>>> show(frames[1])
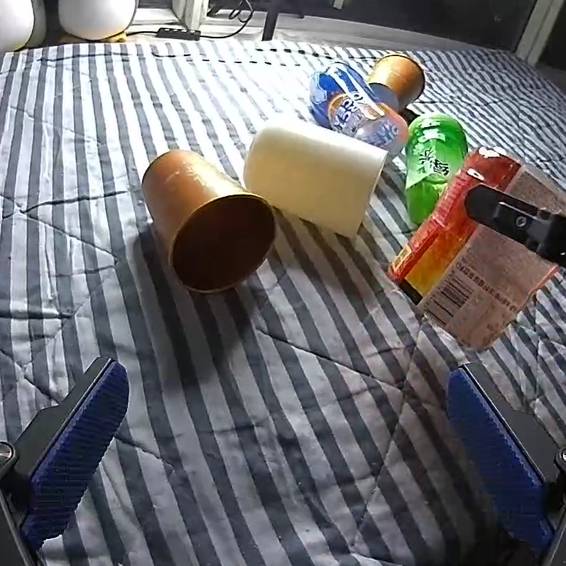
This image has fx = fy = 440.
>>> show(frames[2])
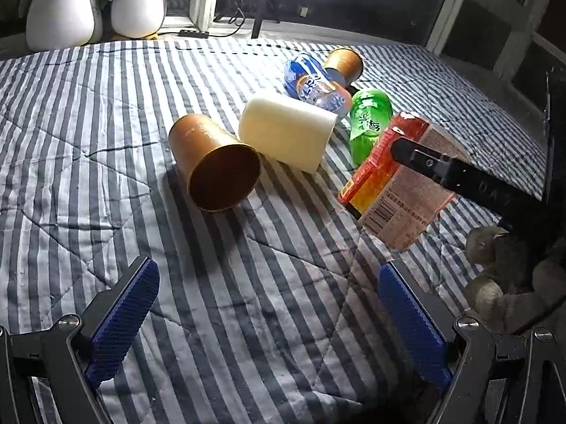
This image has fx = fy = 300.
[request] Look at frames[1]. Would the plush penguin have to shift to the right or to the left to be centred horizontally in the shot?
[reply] right
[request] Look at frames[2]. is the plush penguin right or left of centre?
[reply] left
